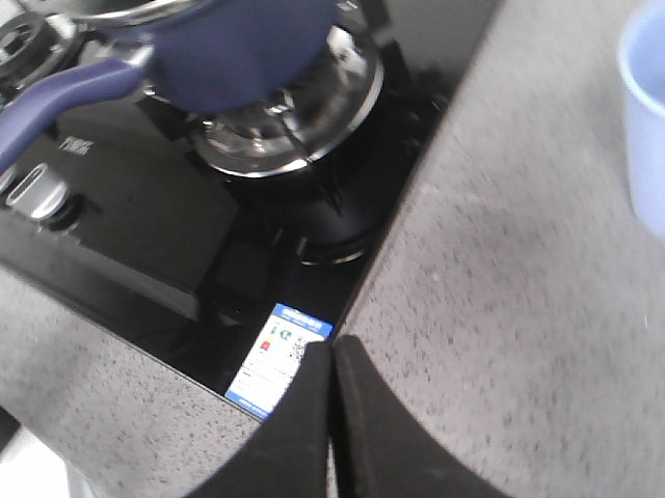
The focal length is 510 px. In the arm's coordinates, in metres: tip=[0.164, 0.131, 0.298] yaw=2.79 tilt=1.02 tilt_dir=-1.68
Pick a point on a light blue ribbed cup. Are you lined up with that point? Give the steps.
Light blue ribbed cup: pixel (642, 40)
Spot straight below the gripper: (474, 489)
Offset right in the picture ≈ 0.120 m
Offset up in the picture ≈ 0.153 m
Picture right, in the arm's axes = (cos(yaw), sin(yaw)) = (cos(2.79), sin(2.79)) = (-0.939, 0.344)
Picture up, in the arm's axes = (-sin(yaw), cos(yaw)) = (-0.344, -0.939)
Move = offset right * picture right + offset up * picture up = 0.120 * (-0.939, 0.344) + 0.153 * (-0.344, -0.939) = (-0.165, -0.102) m
New position = tip + move = (0.164, 0.131) + (-0.165, -0.102) = (-0.001, 0.029) m
Length of the move = sqrt((-0.165)^2 + (-0.102)^2) = 0.194 m
Lined up (within 0.02 m)? 0.194 >= 0.02, so no
